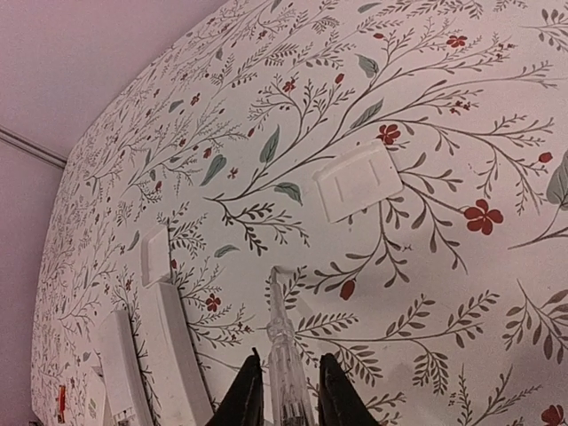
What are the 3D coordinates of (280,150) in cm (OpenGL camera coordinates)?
(-0.4, 4.5, -21.9)

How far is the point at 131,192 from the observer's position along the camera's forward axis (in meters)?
0.34

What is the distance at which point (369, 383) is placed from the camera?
0.13 meters

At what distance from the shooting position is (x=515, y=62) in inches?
5.27

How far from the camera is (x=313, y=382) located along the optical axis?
14.7 centimetres

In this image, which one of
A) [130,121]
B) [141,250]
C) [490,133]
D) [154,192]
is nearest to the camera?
[490,133]

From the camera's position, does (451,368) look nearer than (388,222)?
Yes

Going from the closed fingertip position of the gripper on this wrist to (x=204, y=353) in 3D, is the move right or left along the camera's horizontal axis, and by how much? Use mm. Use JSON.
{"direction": "left", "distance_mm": 59}

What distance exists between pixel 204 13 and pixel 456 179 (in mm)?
503

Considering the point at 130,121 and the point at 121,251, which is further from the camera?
the point at 130,121

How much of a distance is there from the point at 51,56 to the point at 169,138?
0.44 m

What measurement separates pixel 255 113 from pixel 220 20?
0.843 ft

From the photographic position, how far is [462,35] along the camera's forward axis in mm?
160

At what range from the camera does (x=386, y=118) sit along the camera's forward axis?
0.18 metres

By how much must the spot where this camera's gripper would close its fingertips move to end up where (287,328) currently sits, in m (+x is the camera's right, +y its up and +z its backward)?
(0.000, -0.015, -0.072)

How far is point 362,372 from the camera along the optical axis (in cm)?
13.5

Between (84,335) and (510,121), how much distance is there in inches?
19.02

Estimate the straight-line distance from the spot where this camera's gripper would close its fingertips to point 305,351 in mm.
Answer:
68

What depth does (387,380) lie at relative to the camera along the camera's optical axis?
0.415 feet

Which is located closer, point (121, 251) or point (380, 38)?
point (380, 38)

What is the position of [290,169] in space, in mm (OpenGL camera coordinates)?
(4, 28, -206)

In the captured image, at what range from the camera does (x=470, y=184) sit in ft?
0.44

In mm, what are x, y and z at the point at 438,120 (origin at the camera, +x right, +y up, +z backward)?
(89, 53, -155)

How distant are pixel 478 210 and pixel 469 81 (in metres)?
0.08

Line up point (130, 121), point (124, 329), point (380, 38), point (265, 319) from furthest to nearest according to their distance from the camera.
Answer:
point (130, 121) → point (124, 329) → point (380, 38) → point (265, 319)

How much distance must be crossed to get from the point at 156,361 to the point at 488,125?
265 millimetres

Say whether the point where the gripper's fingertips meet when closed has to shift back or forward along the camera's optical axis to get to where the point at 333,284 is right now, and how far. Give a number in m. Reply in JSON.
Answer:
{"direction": "forward", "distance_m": 0.068}
